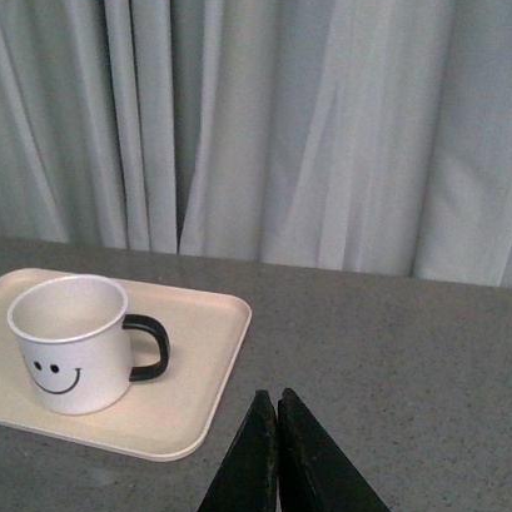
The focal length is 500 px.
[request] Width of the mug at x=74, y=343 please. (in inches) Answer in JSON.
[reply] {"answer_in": 4}
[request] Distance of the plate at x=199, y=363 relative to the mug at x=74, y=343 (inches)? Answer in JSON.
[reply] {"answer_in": 6}
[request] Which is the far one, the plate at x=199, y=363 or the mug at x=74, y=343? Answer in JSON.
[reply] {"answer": "plate"}
